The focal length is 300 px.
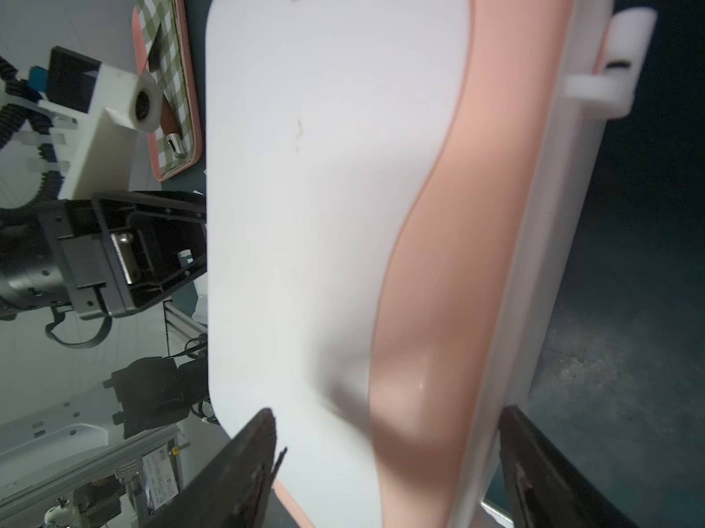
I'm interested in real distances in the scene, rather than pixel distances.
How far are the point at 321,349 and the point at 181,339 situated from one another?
70.9 cm

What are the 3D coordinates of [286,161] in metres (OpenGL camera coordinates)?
(-0.021, 0.032, -0.099)

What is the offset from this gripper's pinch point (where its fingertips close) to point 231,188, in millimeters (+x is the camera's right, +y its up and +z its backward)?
(-64, 82, -44)

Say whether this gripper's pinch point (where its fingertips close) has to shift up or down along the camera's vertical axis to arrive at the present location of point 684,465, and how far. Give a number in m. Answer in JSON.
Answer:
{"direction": "down", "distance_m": 0.058}

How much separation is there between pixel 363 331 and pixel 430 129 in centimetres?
5.5

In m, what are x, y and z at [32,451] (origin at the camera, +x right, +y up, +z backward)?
(-0.379, -0.209, -0.396)

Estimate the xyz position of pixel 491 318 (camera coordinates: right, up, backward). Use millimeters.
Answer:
(34, -12, -69)

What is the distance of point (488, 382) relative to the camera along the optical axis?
75mm

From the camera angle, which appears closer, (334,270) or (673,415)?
(334,270)

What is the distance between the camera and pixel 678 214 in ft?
0.470

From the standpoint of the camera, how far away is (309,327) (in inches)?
4.25

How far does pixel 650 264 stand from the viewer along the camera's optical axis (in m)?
0.153

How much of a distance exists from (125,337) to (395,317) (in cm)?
82.7

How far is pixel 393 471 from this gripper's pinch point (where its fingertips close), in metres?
0.013

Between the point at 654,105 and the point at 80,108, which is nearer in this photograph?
the point at 654,105

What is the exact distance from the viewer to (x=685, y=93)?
13.7 cm

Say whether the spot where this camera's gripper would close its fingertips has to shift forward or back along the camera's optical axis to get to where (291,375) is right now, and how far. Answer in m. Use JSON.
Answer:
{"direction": "forward", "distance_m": 0.031}

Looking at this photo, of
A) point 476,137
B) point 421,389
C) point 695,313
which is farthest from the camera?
point 695,313

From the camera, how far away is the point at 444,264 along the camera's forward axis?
0.068 m

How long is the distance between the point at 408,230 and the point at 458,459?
0.199 feet

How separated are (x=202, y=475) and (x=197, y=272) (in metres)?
0.184

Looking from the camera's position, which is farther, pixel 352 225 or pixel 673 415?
pixel 673 415

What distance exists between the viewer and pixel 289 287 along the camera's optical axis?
4.39 inches

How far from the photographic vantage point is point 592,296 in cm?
17.4

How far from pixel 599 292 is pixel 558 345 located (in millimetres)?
42

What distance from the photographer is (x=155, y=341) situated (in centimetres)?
75.7

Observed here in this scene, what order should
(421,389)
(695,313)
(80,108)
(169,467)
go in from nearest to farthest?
1. (421,389)
2. (695,313)
3. (80,108)
4. (169,467)
